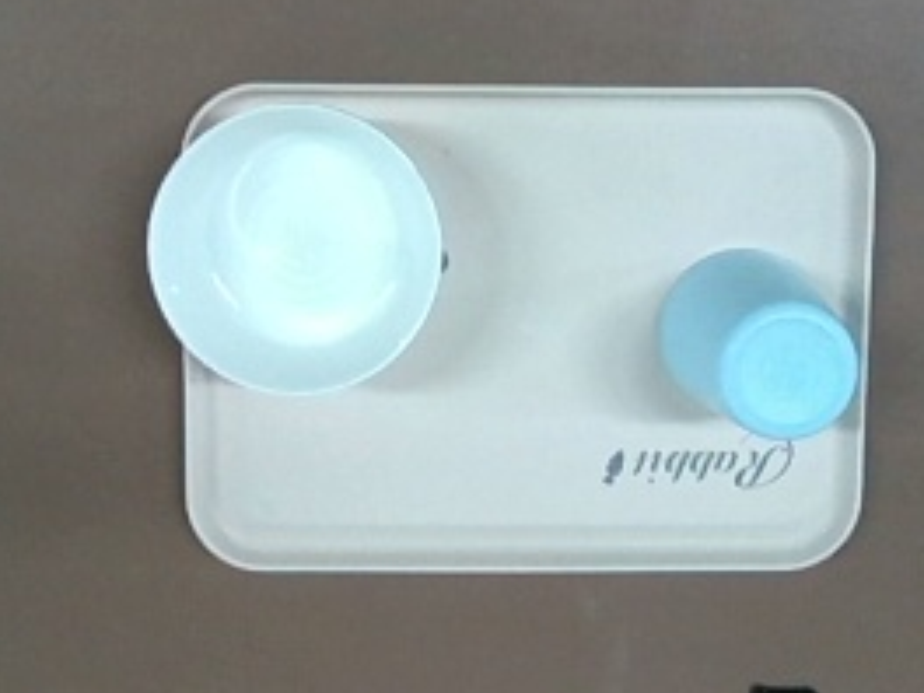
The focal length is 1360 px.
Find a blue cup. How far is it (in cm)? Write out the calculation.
Location: (761, 348)
Endpoints: (703, 404), (817, 290)
Size in pixels = √((817 - 703)² + (404 - 290)²) = 161 px
Real size ≈ 6.4 cm
Depth = focal length · real size / size in pixels = 1360 · 6.4 / 161 = 54.1 cm
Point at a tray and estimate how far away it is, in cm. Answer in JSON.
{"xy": [516, 509], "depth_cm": 61.9}
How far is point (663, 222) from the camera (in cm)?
60.8
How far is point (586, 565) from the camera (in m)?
0.622
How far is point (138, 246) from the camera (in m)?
0.604
